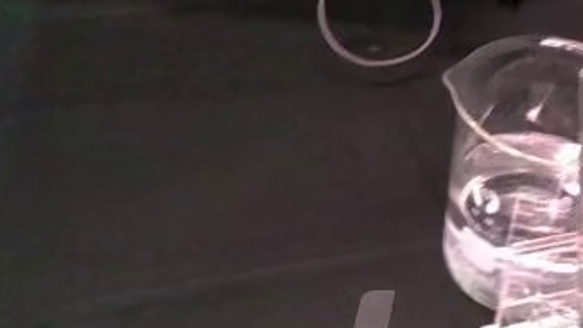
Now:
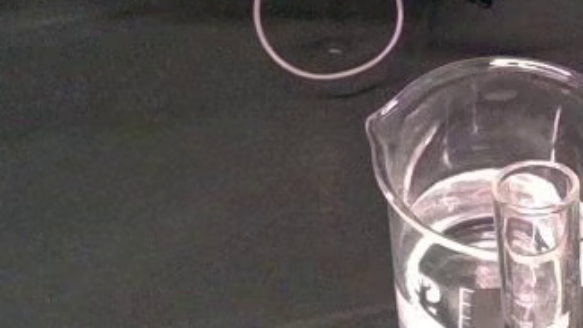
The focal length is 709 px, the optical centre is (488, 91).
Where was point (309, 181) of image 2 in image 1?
[359, 148]
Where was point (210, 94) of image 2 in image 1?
[270, 76]
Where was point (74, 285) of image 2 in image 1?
[168, 217]
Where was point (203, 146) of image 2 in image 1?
[267, 116]
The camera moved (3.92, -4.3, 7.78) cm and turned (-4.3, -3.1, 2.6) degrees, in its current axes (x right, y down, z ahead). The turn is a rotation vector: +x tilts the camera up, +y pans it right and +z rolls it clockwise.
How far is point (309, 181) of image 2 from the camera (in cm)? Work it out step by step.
In image 1: (359, 148)
Lens distortion: small
With the camera's turn undone = (359, 148) rotated by (4.3, 3.1, -2.6) degrees = (400, 99)
Parallax in x = 400 - 309 = 91 px
Pixels from centre = 400 - 488 = -88 px
Depth = (focal length × move right - pixels from centre × move ahead) / parallax = (709 × 3.92 - (-88) × 7.78) / 91 = (2779.28 - (-684.64)) / 91 = 3463.92 / 91 = 38.1 cm
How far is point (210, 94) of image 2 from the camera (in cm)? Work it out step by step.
In image 1: (270, 76)
Lens distortion: small
With the camera's turn undone = (270, 76) rotated by (4.3, 3.1, -2.6) degrees = (309, 32)
Parallax in x = 309 - 210 = 99 px
Pixels from centre = 309 - 488 = -179 px
Depth = (focal length × move right - pixels from centre × move ahead) / parallax = (709 × 3.92 - (-179) × 7.78) / 99 = (2779.28 - (-1392.62)) / 99 = 4171.9 / 99 = 42.1 cm
